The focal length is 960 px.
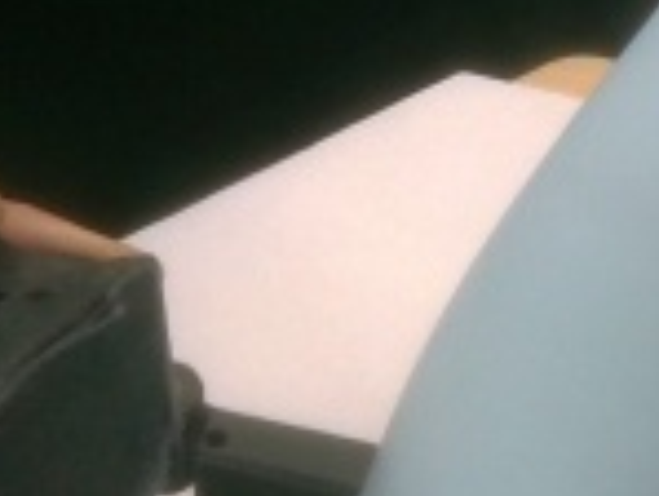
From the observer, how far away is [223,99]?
1.380 m

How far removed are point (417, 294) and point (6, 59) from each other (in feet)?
3.004

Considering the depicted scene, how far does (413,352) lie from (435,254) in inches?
2.84

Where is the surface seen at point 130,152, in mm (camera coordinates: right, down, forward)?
(-246, -124, 1327)

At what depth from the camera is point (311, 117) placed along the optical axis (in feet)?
4.799

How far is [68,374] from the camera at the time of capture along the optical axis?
0.077 m

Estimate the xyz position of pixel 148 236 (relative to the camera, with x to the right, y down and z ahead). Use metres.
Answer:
(-0.092, -0.006, 0.546)

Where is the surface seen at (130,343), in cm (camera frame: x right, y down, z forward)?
(-1.6, 0.8, 8.5)

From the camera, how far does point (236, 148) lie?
1411 mm

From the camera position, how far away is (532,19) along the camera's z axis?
156.7 cm

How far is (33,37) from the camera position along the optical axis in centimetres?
122.0

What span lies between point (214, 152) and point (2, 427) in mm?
1336

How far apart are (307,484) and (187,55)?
123.9 cm

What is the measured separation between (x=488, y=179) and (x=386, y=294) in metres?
0.106

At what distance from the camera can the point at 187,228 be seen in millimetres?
540

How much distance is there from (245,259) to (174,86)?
887mm

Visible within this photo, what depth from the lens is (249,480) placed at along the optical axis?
0.142 meters

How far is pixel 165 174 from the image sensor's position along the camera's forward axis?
1.364 m
